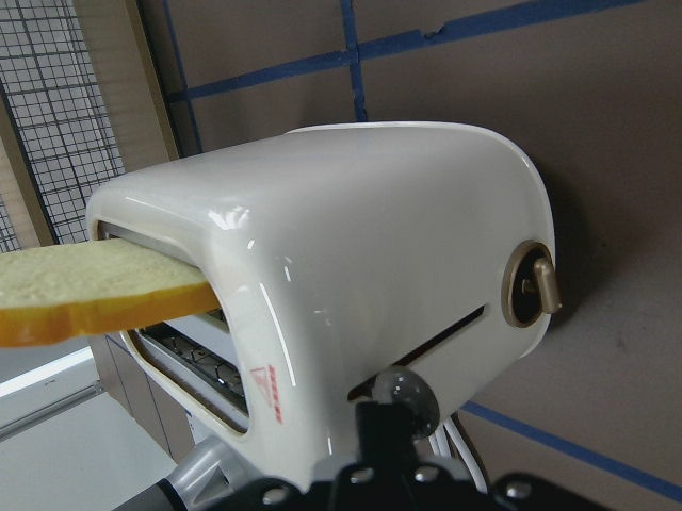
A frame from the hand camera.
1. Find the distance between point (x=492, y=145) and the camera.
I'd estimate 23.2 centimetres.
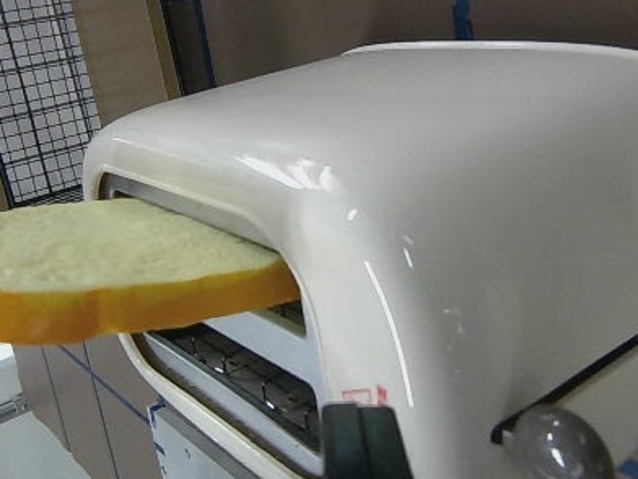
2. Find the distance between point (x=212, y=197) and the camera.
I'd estimate 22.9 centimetres.
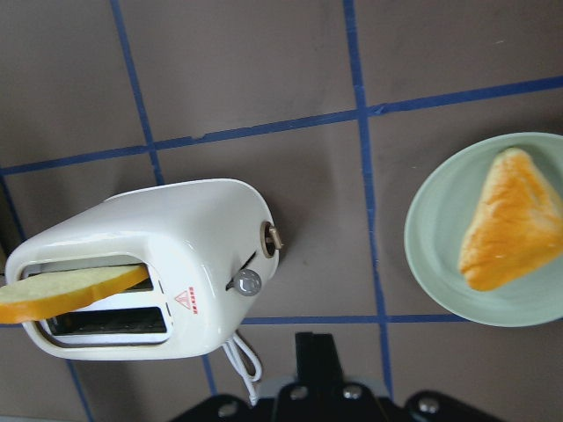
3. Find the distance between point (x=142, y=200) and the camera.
I'd estimate 42.6 centimetres.
